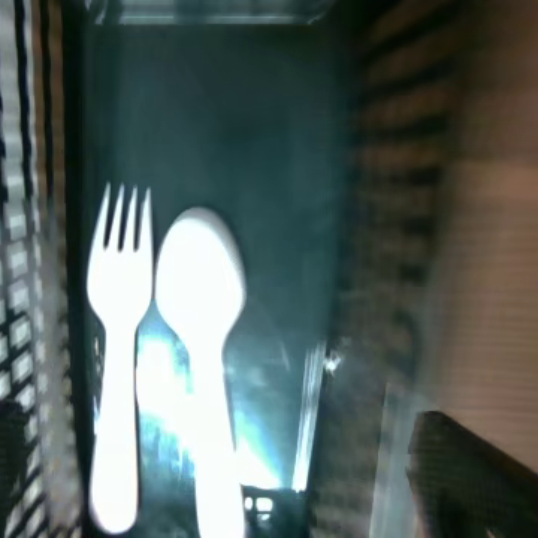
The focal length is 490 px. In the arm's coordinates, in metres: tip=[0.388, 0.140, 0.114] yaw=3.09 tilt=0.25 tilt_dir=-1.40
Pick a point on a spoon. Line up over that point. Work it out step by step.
Spoon: pixel (199, 275)
Going straight down, the gripper lands at: (234, 295)
Offset right in the image ≈ -0.015 m
Offset up in the image ≈ 0.009 m
Image right, in the arm's axes = (cos(yaw), sin(yaw)) = (cos(3.09), sin(3.09)) = (-0.999, 0.052)
Image up, in the arm's axes = (-sin(yaw), cos(yaw)) = (-0.052, -0.999)
Move = offset right * image right + offset up * image up = -0.015 * (-0.999, 0.052) + 0.009 * (-0.052, -0.999) = (0.015, -0.010) m
Goal = tip + move = (0.388, 0.140) + (0.015, -0.010) = (0.403, 0.130) m
Length of the move = sqrt(0.015^2 + (-0.010)^2) = 0.018 m
Lined up already (within 0.02 m)? 0.018 < 0.02, so yes
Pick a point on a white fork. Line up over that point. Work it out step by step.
White fork: pixel (120, 266)
Going straight down, the gripper lands at: (234, 295)
Offset right in the image ≈ -0.049 m
Offset up in the image ≈ 0.014 m
Image right, in the arm's axes = (cos(yaw), sin(yaw)) = (cos(3.09), sin(3.09)) = (-0.999, 0.052)
Image up, in the arm's axes = (-sin(yaw), cos(yaw)) = (-0.052, -0.999)
Move = offset right * image right + offset up * image up = -0.049 * (-0.999, 0.052) + 0.014 * (-0.052, -0.999) = (0.048, -0.017) m
Goal = tip + move = (0.388, 0.140) + (0.048, -0.017) = (0.436, 0.123) m
Length of the move = sqrt(0.048^2 + (-0.017)^2) = 0.051 m
Lined up already (within 0.02 m)? 0.051 >= 0.02, so no
